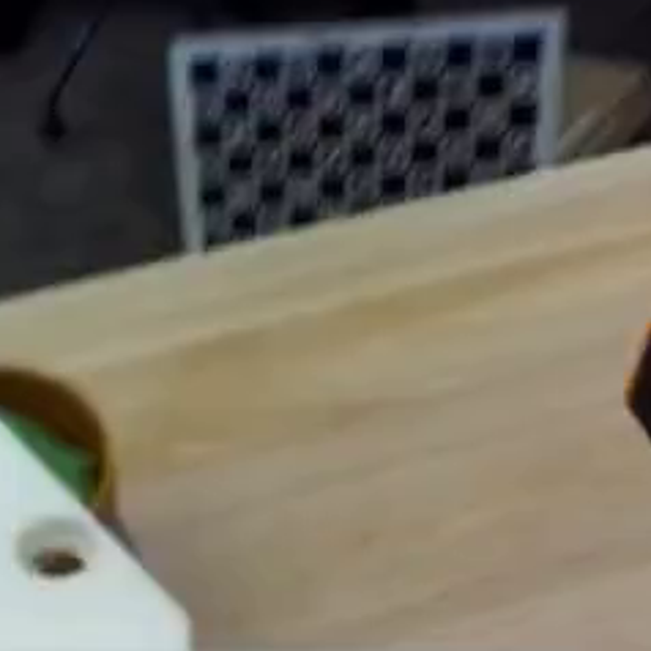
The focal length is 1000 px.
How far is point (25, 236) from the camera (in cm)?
243.1
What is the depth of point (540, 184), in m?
0.71
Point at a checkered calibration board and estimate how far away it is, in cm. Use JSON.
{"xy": [340, 118], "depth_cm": 165.6}
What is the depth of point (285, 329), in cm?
62.9
